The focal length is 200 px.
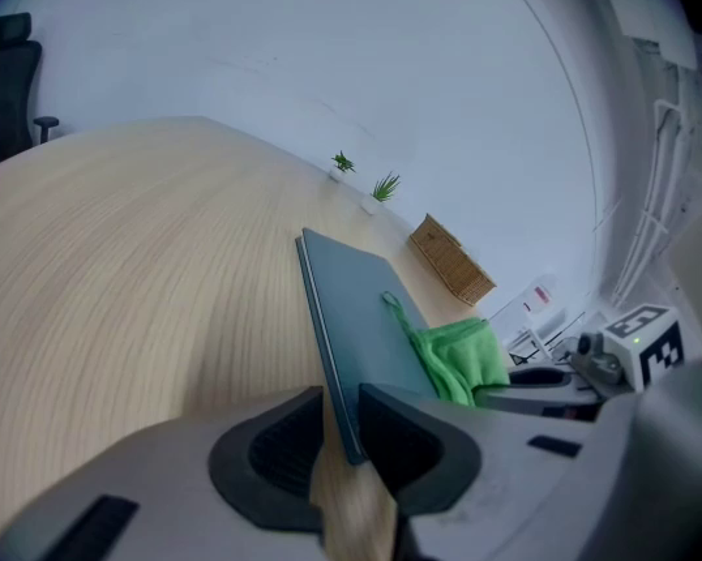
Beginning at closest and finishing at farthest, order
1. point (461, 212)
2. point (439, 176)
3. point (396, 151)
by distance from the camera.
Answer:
point (396, 151), point (439, 176), point (461, 212)

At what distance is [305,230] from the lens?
0.741ft

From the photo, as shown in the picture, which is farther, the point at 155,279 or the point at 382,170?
the point at 382,170

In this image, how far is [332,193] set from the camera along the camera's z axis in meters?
0.499

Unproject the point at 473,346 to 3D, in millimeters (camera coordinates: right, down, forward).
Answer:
(105, 55, 150)

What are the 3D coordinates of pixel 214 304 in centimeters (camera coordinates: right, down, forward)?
(-9.1, 1.6, 11.3)

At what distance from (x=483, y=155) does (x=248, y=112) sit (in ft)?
3.474

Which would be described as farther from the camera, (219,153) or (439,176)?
(439,176)

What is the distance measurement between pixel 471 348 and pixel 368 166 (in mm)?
822

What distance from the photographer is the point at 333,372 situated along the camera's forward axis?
122 millimetres

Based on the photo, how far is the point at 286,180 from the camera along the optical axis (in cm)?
37.7

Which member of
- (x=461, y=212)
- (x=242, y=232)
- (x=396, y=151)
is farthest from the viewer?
(x=461, y=212)

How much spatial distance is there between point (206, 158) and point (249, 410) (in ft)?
1.264

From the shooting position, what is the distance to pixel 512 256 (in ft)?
4.299

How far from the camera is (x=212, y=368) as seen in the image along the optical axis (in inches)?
3.41

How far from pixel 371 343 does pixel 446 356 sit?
0.229 ft

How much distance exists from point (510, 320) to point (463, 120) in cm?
179.1

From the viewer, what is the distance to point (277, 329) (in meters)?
0.130

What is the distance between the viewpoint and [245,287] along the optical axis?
0.455 ft

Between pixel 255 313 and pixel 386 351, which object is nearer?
pixel 255 313

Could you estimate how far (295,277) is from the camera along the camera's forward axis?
0.181 metres

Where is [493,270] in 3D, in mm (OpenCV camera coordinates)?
(1115, -81, 1367)

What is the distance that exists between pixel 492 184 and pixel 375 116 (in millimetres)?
734
